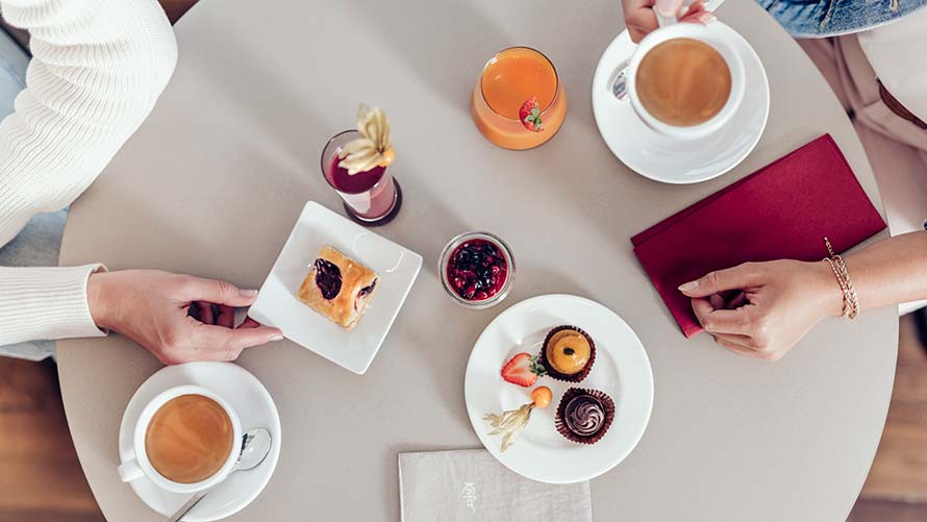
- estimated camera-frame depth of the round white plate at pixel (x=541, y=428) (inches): 32.1
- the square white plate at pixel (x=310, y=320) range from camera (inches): 32.3
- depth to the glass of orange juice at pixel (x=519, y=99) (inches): 32.8
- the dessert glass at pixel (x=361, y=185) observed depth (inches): 30.6
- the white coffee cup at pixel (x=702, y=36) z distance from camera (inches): 29.8
